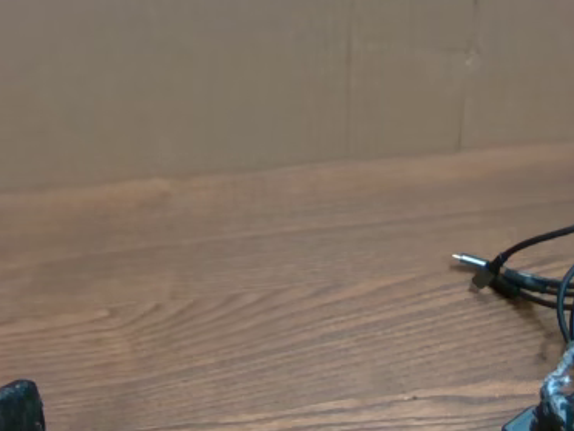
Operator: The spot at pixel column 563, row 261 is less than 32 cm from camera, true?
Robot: no
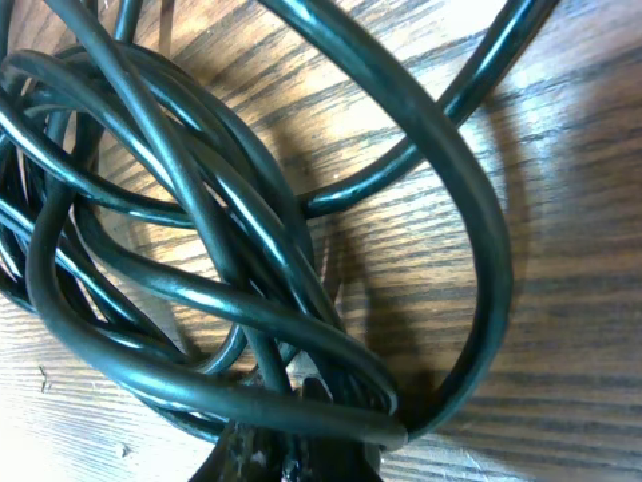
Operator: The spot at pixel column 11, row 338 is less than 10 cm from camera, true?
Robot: no
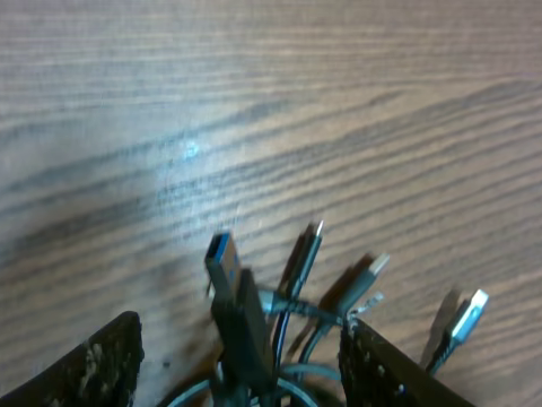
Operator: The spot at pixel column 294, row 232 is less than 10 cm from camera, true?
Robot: no
